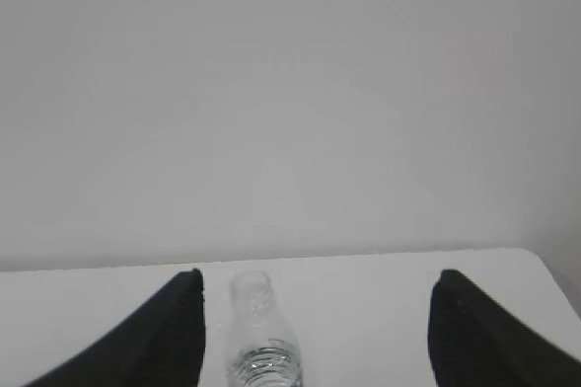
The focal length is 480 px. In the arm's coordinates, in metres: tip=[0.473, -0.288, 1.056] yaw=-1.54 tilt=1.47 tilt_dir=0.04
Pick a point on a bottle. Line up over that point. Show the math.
Bottle: at (264, 373)
Where the gripper would land: below the image
Offset right in the image ≈ -0.049 m
Offset up in the image ≈ 0.144 m
Image right, in the arm's axes = (cos(yaw), sin(yaw)) = (cos(-1.54), sin(-1.54)) = (0.031, -1.000)
Image up, in the arm's axes = (-sin(yaw), cos(yaw)) = (1.000, 0.031)
Move = offset right × image right + offset up × image up = -0.049 × (0.031, -1.000) + 0.144 × (1.000, 0.031) = (0.142, 0.053) m
Goal = tip + move = (0.473, -0.288) + (0.142, 0.053) = (0.615, -0.235) m
Length of the move = √(0.142² + 0.053²) = 0.152 m
Lined up before moving (within 0.02 m)? 0.152 ≥ 0.02, so no
